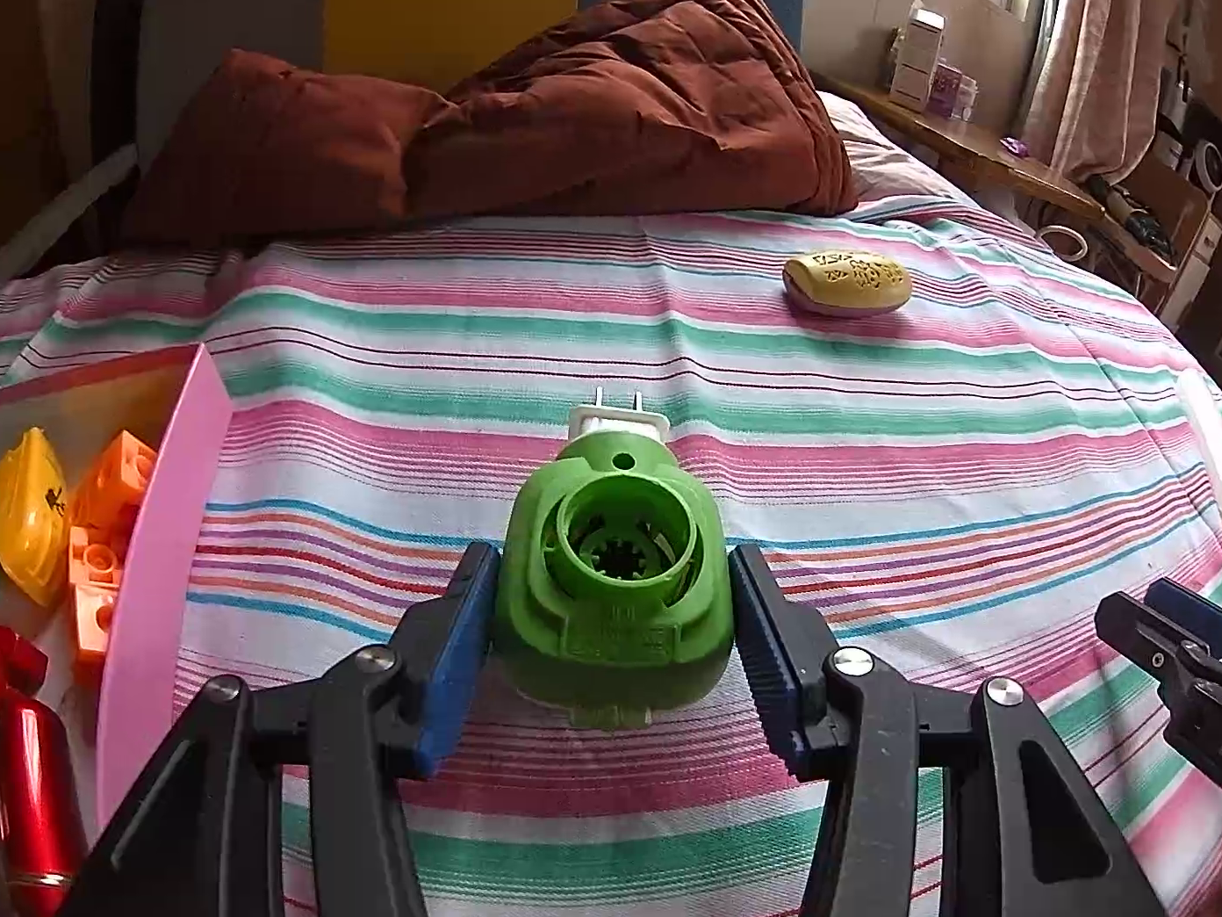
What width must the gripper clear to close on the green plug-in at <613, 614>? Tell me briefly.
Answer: Looks like 4.4 cm.
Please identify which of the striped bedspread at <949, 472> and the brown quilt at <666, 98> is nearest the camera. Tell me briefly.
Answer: The striped bedspread is the nearer one.
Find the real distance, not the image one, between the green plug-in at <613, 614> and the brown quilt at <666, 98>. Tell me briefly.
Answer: About 30.5 cm apart.
